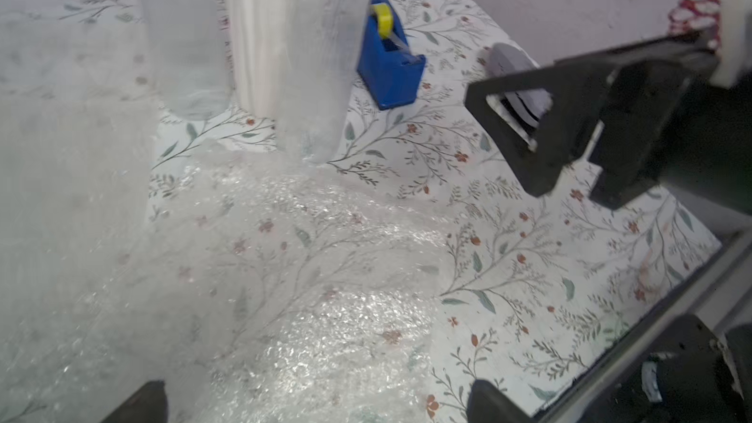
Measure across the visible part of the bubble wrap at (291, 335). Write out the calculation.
Real size ≈ 30.8 cm
Opposite edges: (96, 316), (428, 349)
Size in pixels = √((428 - 96)² + (349 - 316)²) = 334 px
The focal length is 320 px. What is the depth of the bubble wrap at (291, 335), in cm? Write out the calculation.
Depth = focal length · real size / size in pixels = 320 · 30.8 / 334 = 29.5 cm
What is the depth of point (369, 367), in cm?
29.7
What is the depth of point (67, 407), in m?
0.256
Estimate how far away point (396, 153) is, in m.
0.415
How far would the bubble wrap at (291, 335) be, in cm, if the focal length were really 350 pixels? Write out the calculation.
Depth = focal length · real size / size in pixels = 350 · 30.8 / 334 = 32.3 cm
